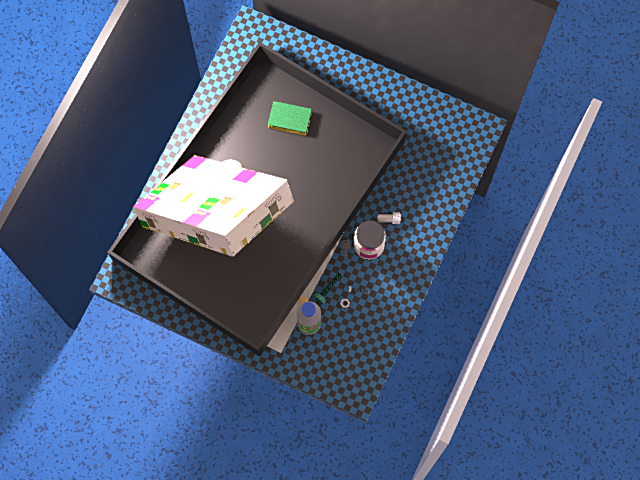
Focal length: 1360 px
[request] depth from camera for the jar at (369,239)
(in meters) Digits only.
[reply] 2.98
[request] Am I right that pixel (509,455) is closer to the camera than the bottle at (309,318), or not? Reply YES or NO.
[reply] NO
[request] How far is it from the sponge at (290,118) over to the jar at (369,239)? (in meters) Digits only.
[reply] 0.36
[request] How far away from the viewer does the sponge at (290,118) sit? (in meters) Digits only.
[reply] 3.13
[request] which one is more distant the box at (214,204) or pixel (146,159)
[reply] pixel (146,159)
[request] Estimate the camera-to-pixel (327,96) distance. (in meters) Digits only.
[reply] 3.16
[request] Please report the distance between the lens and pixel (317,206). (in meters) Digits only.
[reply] 3.10
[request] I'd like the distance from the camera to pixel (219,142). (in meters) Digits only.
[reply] 3.14
